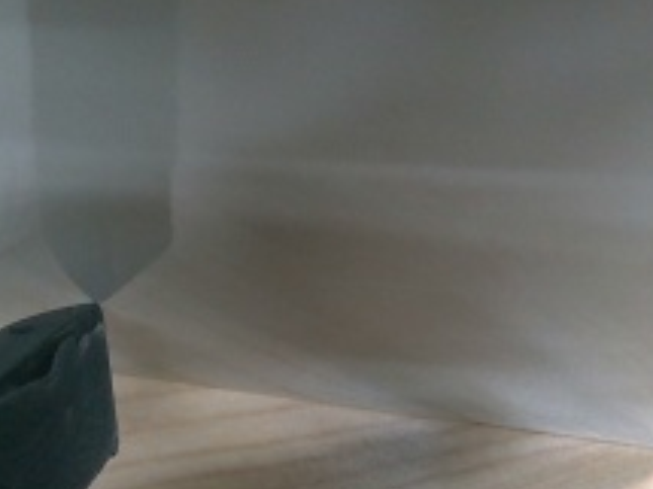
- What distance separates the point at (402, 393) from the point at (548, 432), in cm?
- 4 centimeters.
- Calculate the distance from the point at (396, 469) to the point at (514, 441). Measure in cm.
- 3 centimeters.
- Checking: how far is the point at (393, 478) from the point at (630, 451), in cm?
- 5 centimeters.
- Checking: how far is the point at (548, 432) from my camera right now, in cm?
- 13 centimeters.
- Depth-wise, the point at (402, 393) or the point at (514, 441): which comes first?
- The point at (402, 393).
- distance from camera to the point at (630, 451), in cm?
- 14 centimeters.
